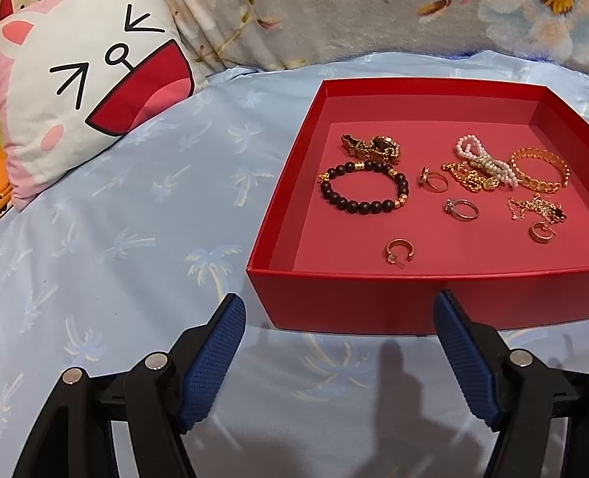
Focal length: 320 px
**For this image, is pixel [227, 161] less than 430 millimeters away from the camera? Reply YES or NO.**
YES

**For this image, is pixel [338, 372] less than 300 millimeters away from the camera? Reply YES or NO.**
YES

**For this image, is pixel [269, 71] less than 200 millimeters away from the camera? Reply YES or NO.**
NO

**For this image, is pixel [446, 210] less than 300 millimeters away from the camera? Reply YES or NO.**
YES

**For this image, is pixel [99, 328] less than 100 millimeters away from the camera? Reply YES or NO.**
NO

